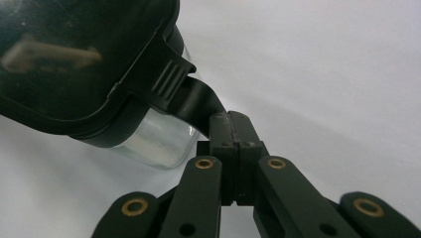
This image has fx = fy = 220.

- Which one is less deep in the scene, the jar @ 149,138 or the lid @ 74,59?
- the lid
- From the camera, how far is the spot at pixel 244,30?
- around 19.3 cm
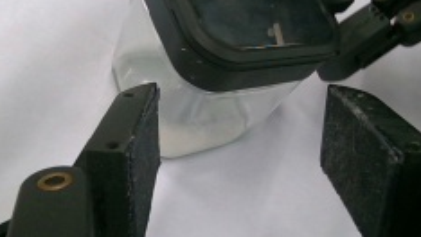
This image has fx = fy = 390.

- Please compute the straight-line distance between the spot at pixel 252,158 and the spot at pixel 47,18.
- around 14.1 cm
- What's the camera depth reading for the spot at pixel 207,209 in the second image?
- around 19.9 cm
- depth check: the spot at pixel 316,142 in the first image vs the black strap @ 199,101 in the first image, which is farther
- the spot at pixel 316,142 in the first image
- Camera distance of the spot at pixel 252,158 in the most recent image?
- around 22.4 cm
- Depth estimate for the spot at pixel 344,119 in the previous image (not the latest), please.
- around 13.8 cm
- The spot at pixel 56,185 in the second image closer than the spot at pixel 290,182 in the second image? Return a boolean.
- true
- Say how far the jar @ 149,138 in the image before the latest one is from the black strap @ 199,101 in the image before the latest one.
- around 4.4 cm
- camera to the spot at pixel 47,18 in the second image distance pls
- around 21.8 cm
